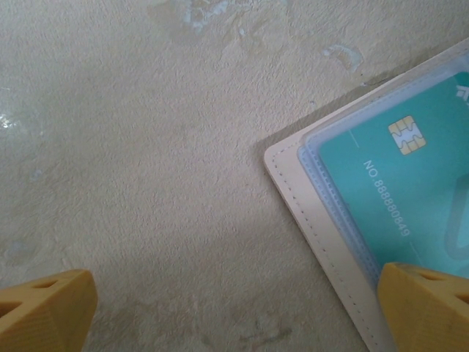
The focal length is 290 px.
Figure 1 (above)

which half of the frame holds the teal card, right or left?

Right

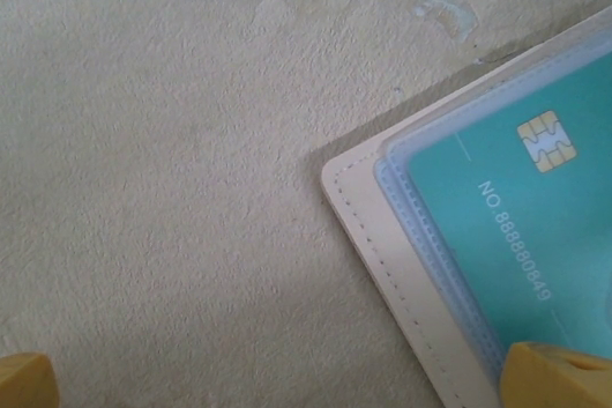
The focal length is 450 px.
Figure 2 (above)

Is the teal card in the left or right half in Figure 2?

Right

